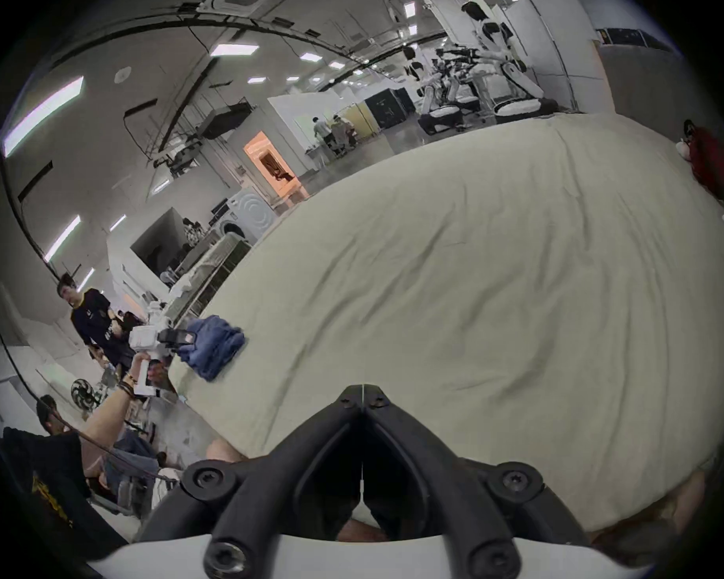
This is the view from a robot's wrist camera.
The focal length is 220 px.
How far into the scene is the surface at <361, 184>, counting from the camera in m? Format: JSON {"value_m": 0.815}
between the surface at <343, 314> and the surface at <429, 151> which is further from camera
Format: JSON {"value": "surface at <429, 151>"}
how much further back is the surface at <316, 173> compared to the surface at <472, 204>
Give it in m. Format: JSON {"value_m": 5.738}
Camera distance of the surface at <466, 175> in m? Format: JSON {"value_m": 0.438}
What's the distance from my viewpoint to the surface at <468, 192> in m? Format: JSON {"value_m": 0.385}
